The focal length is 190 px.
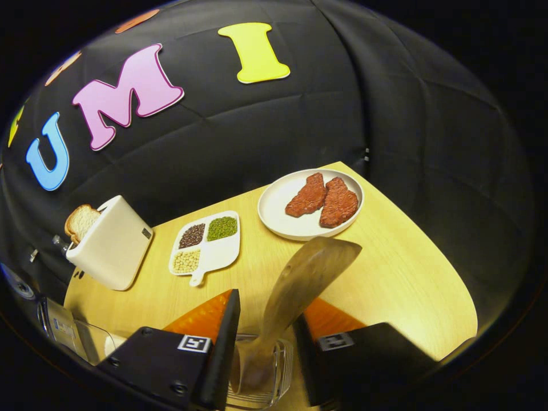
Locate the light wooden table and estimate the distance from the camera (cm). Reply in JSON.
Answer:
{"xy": [398, 273], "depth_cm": 19.0}

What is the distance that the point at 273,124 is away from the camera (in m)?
0.504

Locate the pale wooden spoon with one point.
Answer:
(295, 291)

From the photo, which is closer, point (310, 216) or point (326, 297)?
point (326, 297)

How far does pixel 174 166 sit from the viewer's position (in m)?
0.477

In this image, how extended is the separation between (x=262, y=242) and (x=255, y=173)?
1.060 ft

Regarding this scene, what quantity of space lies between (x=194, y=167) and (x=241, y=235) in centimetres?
30.4

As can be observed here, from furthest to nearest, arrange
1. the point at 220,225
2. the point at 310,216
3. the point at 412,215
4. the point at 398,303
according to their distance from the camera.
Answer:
the point at 412,215
the point at 220,225
the point at 310,216
the point at 398,303

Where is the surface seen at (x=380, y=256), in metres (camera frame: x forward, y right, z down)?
(0.222, 0.154, 0.081)

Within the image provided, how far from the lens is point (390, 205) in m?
0.287

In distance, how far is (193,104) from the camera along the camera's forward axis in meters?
0.398

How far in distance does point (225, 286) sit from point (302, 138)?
1.714 ft

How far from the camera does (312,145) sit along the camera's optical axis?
0.581 meters

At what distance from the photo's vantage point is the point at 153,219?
540mm

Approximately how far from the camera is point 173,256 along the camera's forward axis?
0.328 m

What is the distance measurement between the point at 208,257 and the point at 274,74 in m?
0.573

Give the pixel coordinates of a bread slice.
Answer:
(83,221)

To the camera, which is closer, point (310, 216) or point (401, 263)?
point (401, 263)

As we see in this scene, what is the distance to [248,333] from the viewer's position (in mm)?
181

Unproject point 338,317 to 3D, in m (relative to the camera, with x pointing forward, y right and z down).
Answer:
(0.086, 0.040, 0.076)
